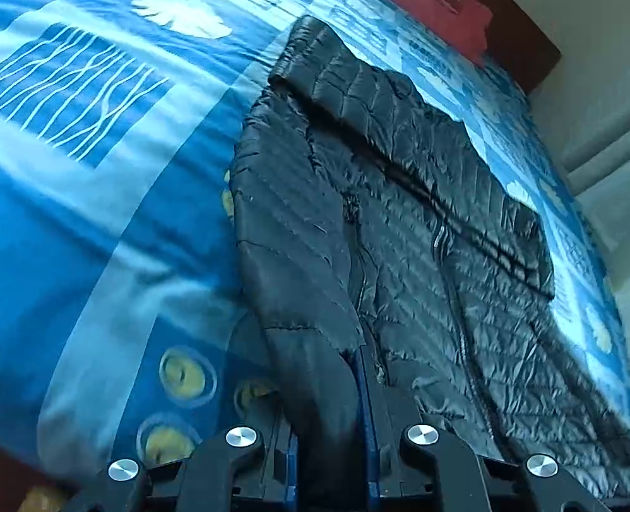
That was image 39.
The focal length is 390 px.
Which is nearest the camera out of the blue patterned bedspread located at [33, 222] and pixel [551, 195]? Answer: The blue patterned bedspread located at [33, 222]
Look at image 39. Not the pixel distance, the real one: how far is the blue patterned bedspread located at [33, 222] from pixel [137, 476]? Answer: ~20.5 centimeters
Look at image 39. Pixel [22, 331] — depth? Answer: ~16.2 centimeters
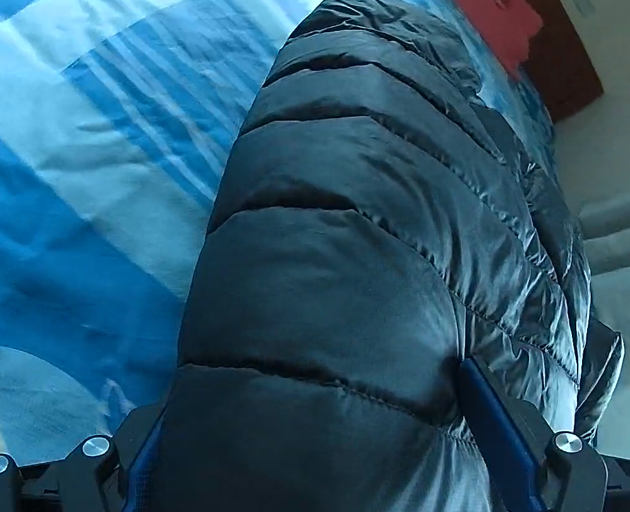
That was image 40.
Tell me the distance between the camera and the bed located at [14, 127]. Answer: ~11.0 centimeters
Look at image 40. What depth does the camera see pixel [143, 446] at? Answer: ~7.3 centimeters
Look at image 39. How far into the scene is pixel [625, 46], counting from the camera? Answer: ~116.6 centimeters
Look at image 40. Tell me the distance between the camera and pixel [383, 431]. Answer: ~8.3 centimeters
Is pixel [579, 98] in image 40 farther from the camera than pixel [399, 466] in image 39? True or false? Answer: True
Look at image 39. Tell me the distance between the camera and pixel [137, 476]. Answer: ~6.1 centimeters
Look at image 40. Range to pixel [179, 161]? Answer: ~16.6 centimeters
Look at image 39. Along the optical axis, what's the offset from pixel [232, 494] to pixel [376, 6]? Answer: ~97.5 centimeters
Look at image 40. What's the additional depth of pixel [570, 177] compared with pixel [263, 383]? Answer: ~116.9 centimeters
